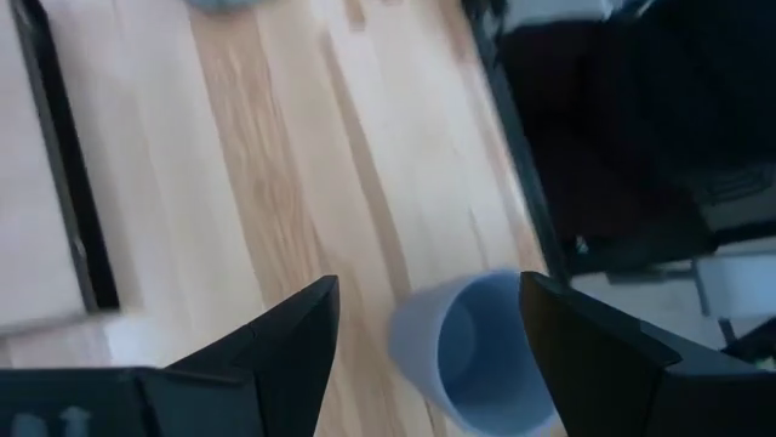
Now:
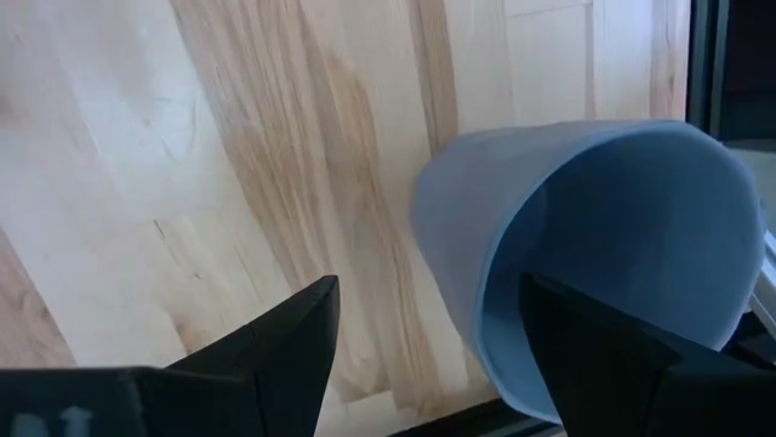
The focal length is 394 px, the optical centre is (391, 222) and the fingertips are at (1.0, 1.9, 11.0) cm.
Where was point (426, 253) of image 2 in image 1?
[403, 368]
